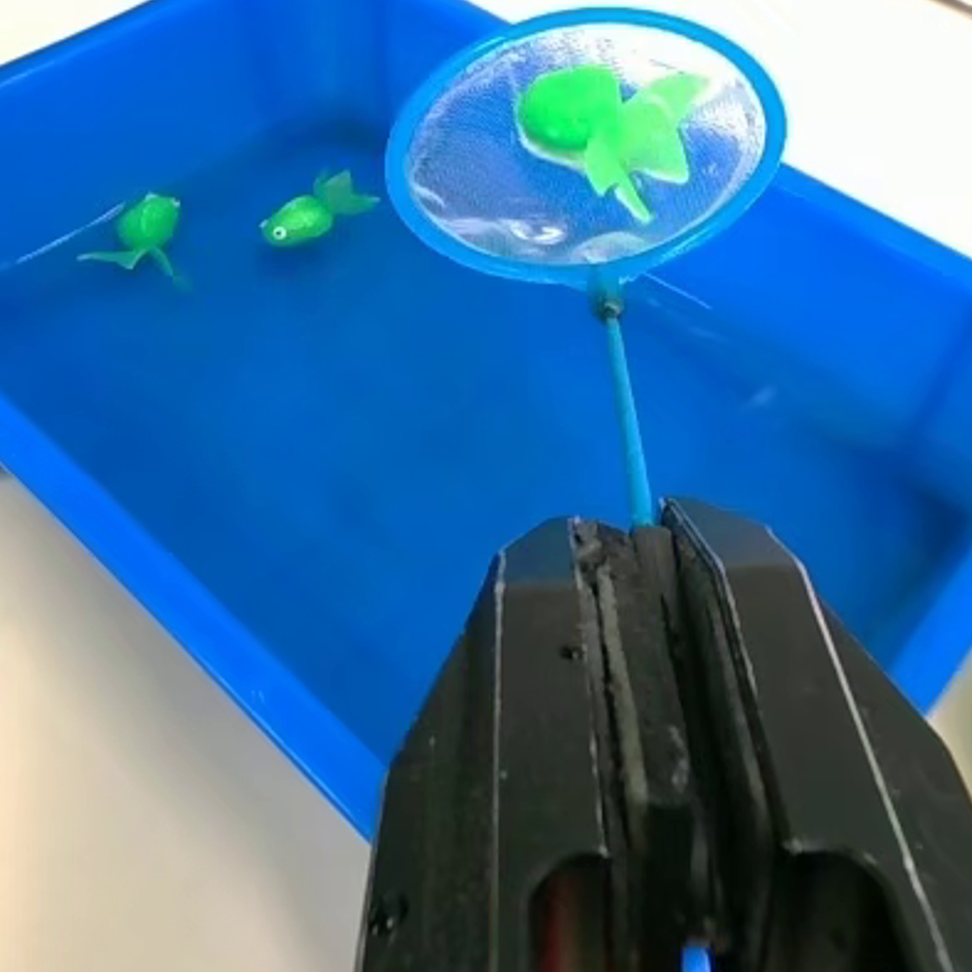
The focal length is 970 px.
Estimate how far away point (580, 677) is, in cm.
6.4
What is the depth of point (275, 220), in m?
0.320
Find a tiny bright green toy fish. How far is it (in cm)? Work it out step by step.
Position in the image: (149, 225)
Edges: (136, 265), (156, 196)
Span in pixels = sqrt((156 - 136)^2 + (265 - 196)^2) = 72 px
Actual span ≈ 2.4 cm
Depth = focal length * actual span / span in pixels = 970 * 2.4 / 72 = 32.3 cm
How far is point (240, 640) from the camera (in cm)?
17.6
